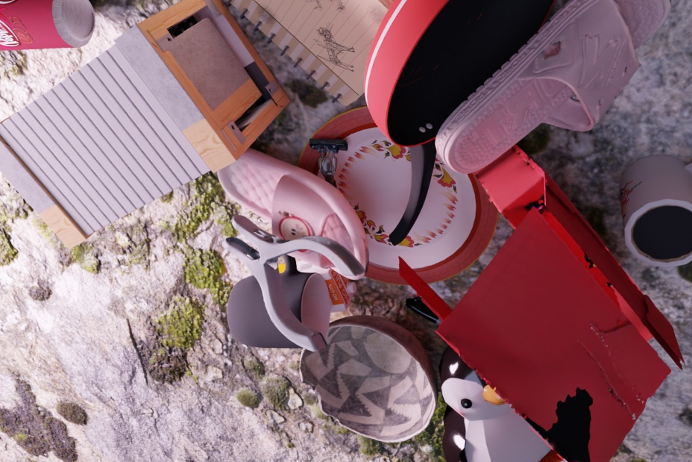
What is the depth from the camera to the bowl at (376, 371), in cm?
85.7
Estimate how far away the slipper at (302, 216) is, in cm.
74.8
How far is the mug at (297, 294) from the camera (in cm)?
78.6
